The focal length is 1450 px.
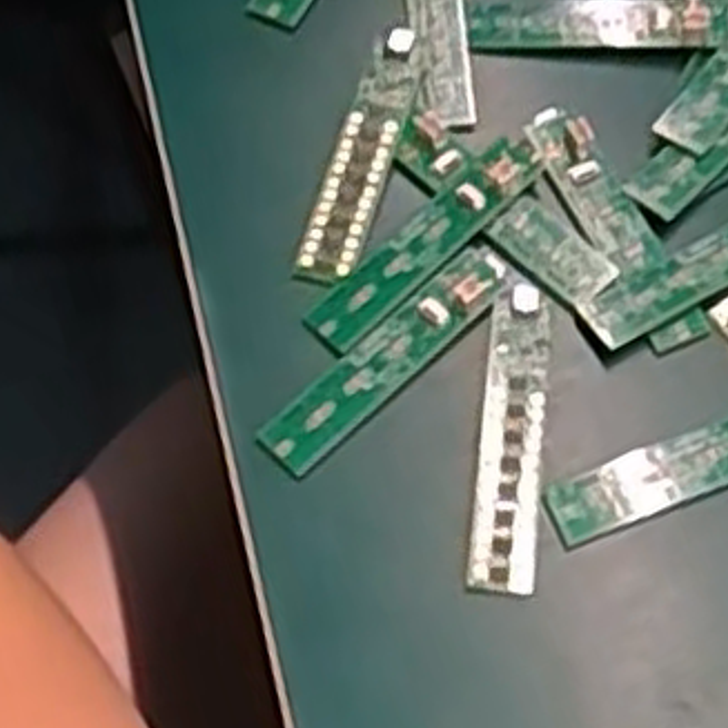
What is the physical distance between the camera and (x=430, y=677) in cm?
36.8

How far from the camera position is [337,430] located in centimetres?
39.6

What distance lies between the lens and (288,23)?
1.520 ft

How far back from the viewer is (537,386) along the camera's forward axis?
0.399m

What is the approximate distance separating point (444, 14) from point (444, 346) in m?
0.115

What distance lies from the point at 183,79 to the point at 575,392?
0.165m

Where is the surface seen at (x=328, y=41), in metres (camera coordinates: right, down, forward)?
(-0.011, -0.100, 0.455)

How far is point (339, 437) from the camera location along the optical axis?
0.396 metres

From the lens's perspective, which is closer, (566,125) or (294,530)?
(294,530)

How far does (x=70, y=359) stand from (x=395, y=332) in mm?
872

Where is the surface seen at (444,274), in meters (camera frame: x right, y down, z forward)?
(0.023, -0.025, 0.415)

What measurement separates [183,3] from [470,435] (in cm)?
17.8

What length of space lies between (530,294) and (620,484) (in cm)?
5.9

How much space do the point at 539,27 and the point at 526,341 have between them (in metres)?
0.113

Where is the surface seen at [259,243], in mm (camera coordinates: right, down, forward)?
(-31, -36, 431)

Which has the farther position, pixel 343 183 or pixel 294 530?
pixel 343 183

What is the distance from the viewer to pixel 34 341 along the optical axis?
1213 mm

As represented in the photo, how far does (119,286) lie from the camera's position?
1172 millimetres

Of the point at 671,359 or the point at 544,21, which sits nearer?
the point at 671,359

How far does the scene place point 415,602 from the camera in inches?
14.75

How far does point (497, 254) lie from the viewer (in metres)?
0.419
